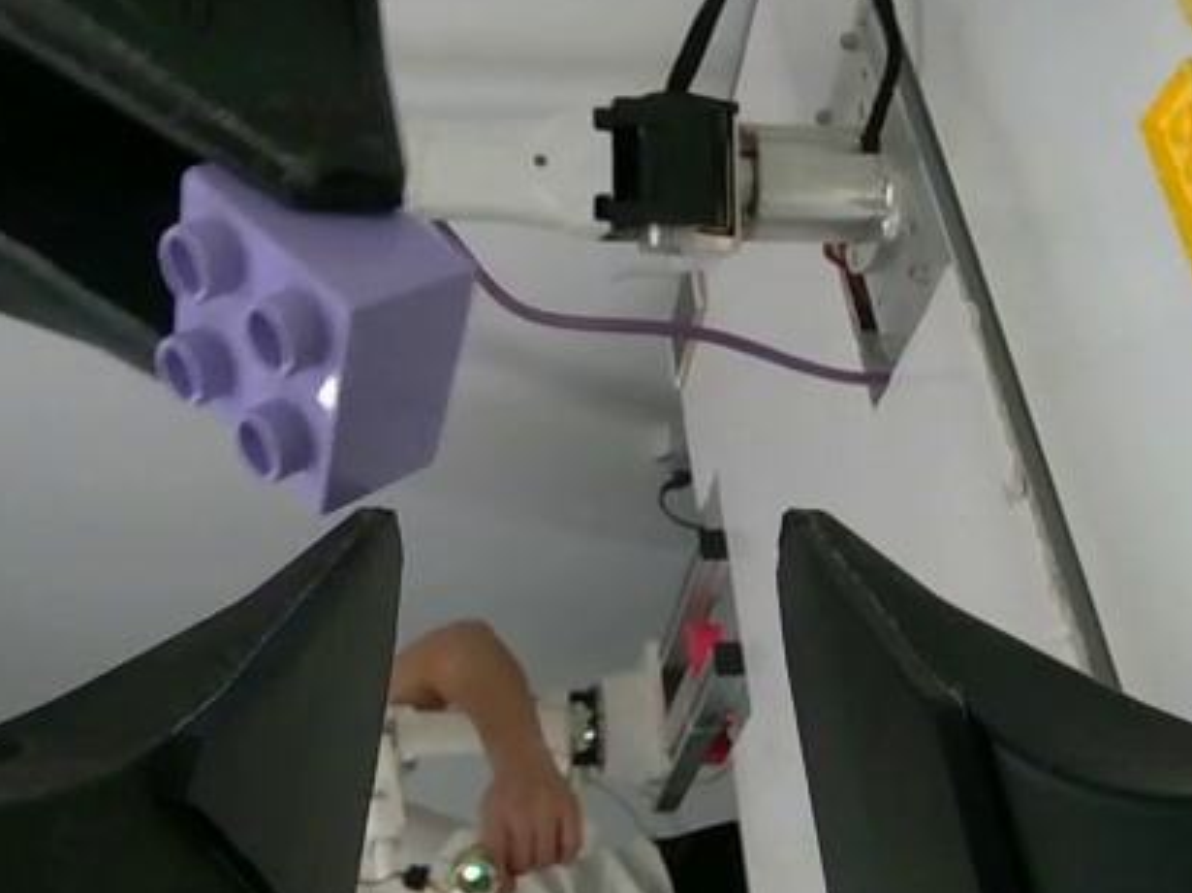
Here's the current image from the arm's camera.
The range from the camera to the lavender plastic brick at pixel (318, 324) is 12.4 centimetres.
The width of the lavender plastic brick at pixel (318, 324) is 3.4 centimetres.
